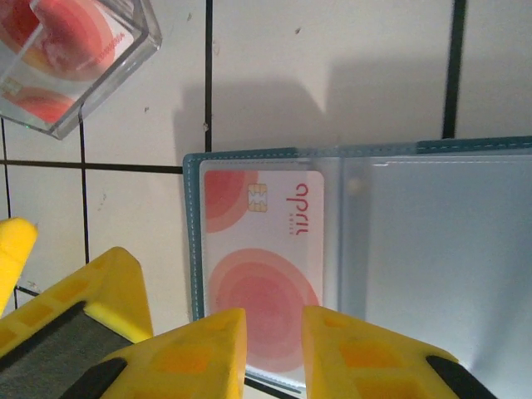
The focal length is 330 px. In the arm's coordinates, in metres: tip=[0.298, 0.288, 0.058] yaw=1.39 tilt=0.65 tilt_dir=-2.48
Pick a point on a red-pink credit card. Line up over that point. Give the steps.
Red-pink credit card: pixel (262, 249)
Spot straight below the gripper: (320, 288)
Gap right in the picture ≈ -0.026 m
Gap up in the picture ≈ 0.014 m
Picture right, in the arm's axes = (cos(yaw), sin(yaw)) = (cos(1.39), sin(1.39)) = (0.180, 0.984)
Picture up, in the arm's axes = (-sin(yaw), cos(yaw)) = (-0.984, 0.180)
Move = gap right * picture right + gap up * picture up = -0.026 * (0.180, 0.984) + 0.014 * (-0.984, 0.180) = (-0.018, -0.023) m
Goal = tip + move = (0.298, 0.288) + (-0.018, -0.023) = (0.280, 0.265) m
Length of the move = sqrt((-0.018)^2 + (-0.023)^2) = 0.029 m
Lined up before moving (within 0.02 m)? 0.029 >= 0.02, so no
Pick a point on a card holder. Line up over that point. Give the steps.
Card holder: pixel (432, 249)
Spot straight below the gripper: (320, 288)
Gap right in the picture ≈ 0.038 m
Gap up in the picture ≈ 0.017 m
Picture right, in the arm's axes = (cos(yaw), sin(yaw)) = (cos(1.39), sin(1.39)) = (0.180, 0.984)
Picture up, in the arm's axes = (-sin(yaw), cos(yaw)) = (-0.984, 0.180)
Move = gap right * picture right + gap up * picture up = 0.038 * (0.180, 0.984) + 0.017 * (-0.984, 0.180) = (-0.010, 0.040) m
Goal = tip + move = (0.298, 0.288) + (-0.010, 0.040) = (0.288, 0.328) m
Length of the move = sqrt((-0.010)^2 + 0.040^2) = 0.041 m
Lined up before moving (within 0.02 m)? 0.041 >= 0.02, so no
